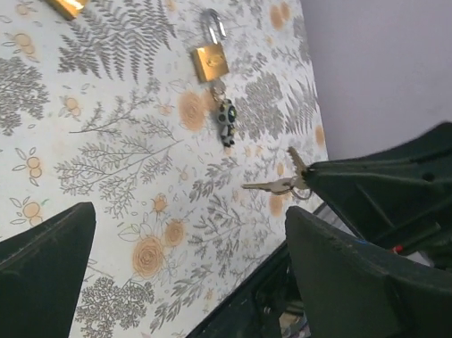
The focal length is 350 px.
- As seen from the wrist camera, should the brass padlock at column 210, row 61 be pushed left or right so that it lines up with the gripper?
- Left.
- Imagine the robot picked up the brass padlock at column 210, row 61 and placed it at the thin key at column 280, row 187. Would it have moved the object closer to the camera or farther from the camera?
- Closer.
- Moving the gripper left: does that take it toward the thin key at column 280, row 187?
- No.
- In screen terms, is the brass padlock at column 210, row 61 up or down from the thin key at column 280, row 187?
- Up.
